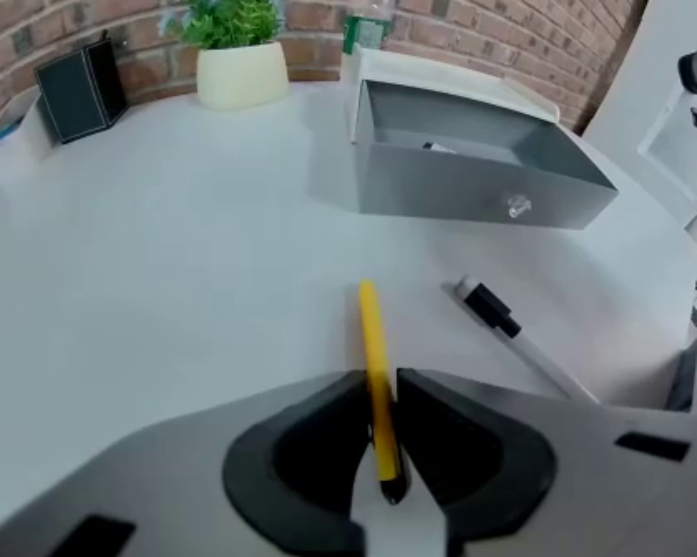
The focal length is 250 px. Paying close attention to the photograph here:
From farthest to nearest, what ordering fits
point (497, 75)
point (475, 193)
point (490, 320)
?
1. point (497, 75)
2. point (475, 193)
3. point (490, 320)

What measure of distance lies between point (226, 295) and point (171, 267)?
4.4 centimetres

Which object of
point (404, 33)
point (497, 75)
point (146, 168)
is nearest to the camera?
point (146, 168)

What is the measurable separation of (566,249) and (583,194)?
5.1cm

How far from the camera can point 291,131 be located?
9.41 inches

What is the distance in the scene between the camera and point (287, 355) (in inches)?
4.67

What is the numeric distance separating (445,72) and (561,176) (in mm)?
215

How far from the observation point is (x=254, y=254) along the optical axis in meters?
0.149

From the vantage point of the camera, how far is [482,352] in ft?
0.408

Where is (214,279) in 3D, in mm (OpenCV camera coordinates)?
(-77, 2, 137)

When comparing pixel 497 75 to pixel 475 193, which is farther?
pixel 497 75

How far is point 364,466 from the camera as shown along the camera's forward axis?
0.111 m

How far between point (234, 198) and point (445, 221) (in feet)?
0.531

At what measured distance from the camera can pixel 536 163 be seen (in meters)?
0.236

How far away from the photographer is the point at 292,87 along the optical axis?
33.5 cm

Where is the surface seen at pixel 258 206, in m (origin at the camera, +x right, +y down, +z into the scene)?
(-0.066, -0.051, 0.172)

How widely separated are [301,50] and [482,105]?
0.330m

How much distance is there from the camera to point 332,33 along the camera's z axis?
1.021 feet

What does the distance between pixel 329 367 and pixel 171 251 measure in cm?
12.2

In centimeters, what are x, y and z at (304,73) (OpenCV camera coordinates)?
(-8.7, -36.3, 35.9)

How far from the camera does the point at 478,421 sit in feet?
0.194

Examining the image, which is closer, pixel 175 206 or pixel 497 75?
pixel 175 206

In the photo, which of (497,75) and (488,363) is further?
(497,75)
